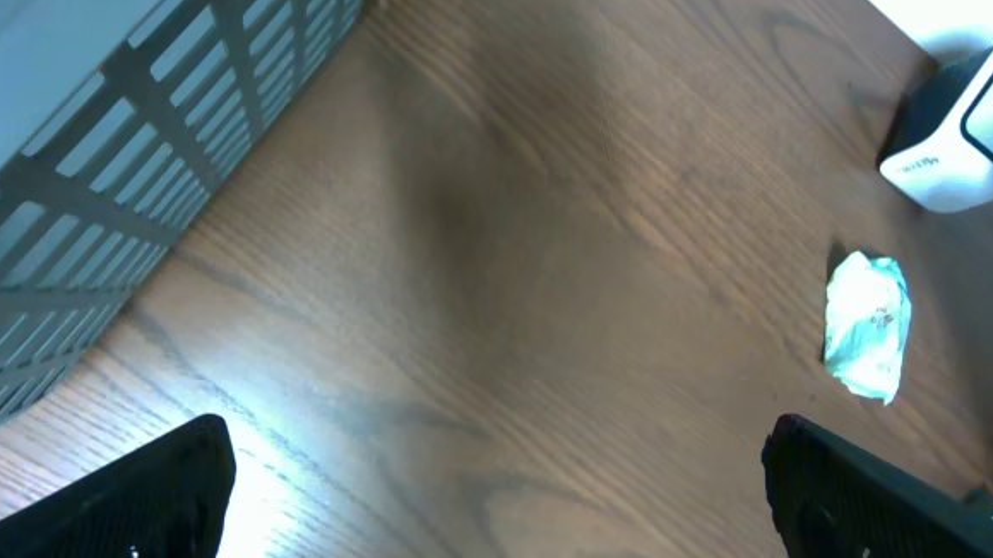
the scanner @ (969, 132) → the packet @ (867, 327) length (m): 0.177
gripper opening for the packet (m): 0.069
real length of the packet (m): 0.118
